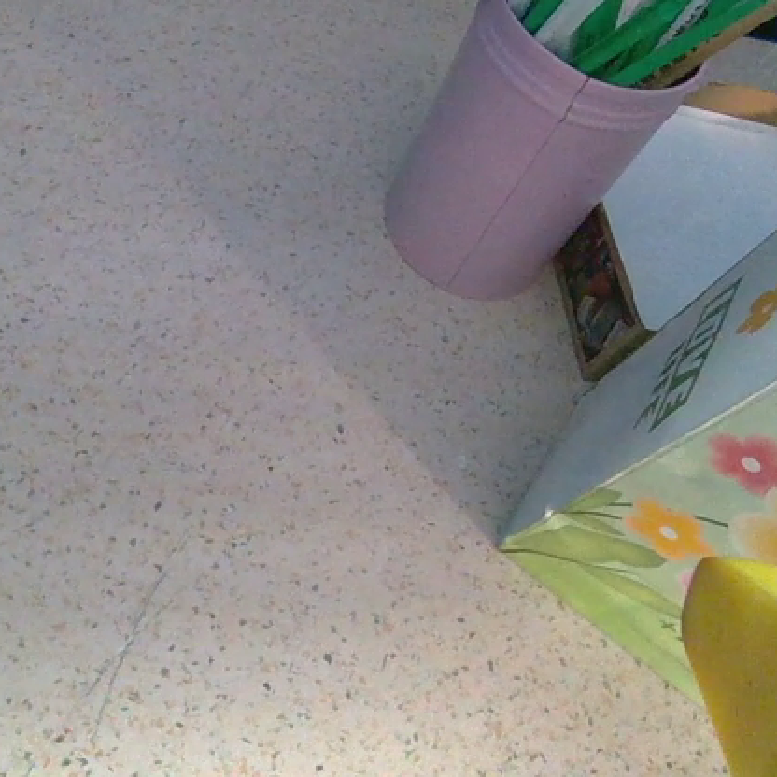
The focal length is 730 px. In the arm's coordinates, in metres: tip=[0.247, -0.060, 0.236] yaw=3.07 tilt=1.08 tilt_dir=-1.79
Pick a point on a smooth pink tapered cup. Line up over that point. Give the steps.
Smooth pink tapered cup: pixel (525, 141)
Spot straight below the gripper: (175, 732)
Error right in the image ≈ 0.120 m
Error up in the image ≈ 0.228 m
Image right, in the arm's axes = (cos(yaw), sin(yaw)) = (cos(3.07), sin(3.07)) = (-0.997, 0.072)
Image up, in the arm's axes = (-sin(yaw), cos(yaw)) = (-0.072, -0.997)
Move = error right × image right + error up × image up = 0.120 × (-0.997, 0.072) + 0.228 × (-0.072, -0.997) = (-0.136, -0.219) m
Target = tip + move = (0.247, -0.060) + (-0.136, -0.219) = (0.111, -0.279) m
Length of the move = √((-0.136)² + (-0.219)²) = 0.258 m
Lined up before moving (within 0.02 m)? 0.258 ≥ 0.02, so no
